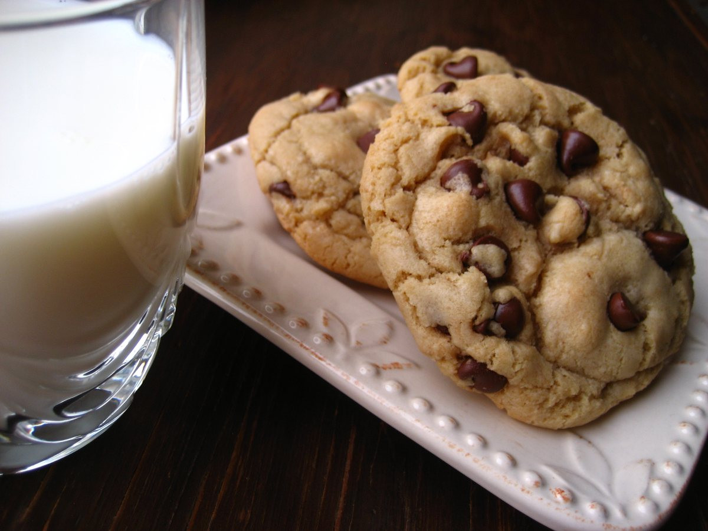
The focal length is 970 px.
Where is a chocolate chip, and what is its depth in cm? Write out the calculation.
Position in the image: (481, 376)
Edge pixels: (459, 365), (503, 387)
Span in pixels = sqrt((503 - 459)^2 + (387 - 365)^2) = 49 px
Physical span: about 1.1 cm
Distance = focal length * physical span / span in pixels = 970 * 1.1 / 49 = 21.8 cm
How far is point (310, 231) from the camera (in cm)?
26.4
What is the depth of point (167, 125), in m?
0.19
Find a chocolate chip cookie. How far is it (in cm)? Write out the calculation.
Position in the image: (527, 247)
Edge pixels: (417, 100), (635, 392)
Span in pixels = sqrt((635 - 417)^2 + (392 - 100)^2) = 364 px
Physical span: about 8.7 cm
Distance = focal length * physical span / span in pixels = 970 * 8.7 / 364 = 23.2 cm
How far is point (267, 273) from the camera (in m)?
0.26
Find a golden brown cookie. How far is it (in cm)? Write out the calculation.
Position in the image: (319, 173)
Edge pixels: (305, 95), (340, 273)
Span in pixels = sqrt((340 - 305)^2 + (273 - 95)^2) = 181 px
Physical span: about 5.0 cm
Distance = focal length * physical span / span in pixels = 970 * 5.0 / 181 = 26.8 cm
